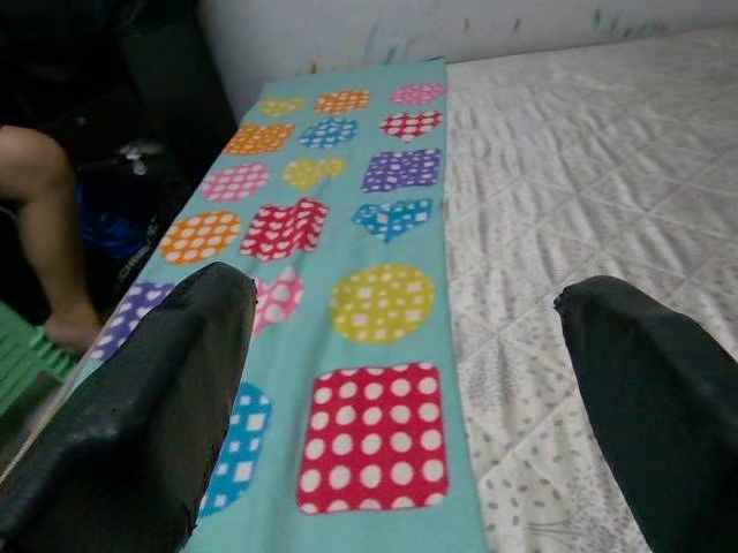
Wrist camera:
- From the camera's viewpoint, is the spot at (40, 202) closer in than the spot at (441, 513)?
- no
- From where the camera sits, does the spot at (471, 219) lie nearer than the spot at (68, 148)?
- yes
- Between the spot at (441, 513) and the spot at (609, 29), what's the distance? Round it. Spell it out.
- one hundred twenty-one centimetres
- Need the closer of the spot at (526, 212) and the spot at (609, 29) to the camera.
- the spot at (526, 212)
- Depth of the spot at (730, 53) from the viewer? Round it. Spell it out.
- ninety-six centimetres
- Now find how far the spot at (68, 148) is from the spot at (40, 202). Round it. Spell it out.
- nineteen centimetres
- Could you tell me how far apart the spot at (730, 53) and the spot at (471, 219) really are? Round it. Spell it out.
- seventy-seven centimetres
